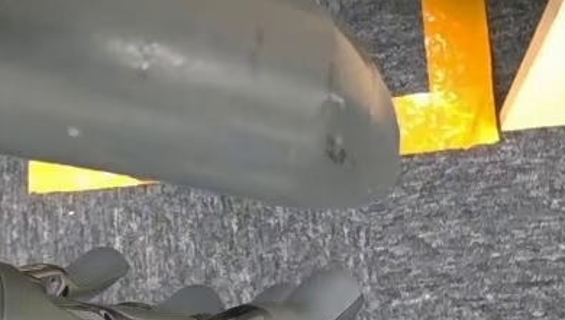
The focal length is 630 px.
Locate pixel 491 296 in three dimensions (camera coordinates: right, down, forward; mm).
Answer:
(202, 133, 652)

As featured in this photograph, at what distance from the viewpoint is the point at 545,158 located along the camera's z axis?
0.661 meters

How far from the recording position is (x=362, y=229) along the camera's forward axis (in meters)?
0.685

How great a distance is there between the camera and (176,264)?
72.4 cm

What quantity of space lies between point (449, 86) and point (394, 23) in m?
0.092

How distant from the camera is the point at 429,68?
698 mm

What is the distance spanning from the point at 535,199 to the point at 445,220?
8.7cm

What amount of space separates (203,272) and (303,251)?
0.387ft

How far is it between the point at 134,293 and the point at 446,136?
395mm

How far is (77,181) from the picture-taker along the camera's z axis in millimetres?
769

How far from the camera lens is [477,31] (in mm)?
694

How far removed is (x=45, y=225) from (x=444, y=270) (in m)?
0.475

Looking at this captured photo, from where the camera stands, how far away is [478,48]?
69.1cm

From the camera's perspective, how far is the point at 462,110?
0.685 metres

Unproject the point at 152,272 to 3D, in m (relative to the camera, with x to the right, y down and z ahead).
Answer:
(-0.154, 0.133, 0.728)

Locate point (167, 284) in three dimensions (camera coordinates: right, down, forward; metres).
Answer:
(-0.136, 0.145, 0.723)

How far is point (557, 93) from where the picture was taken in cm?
53.9
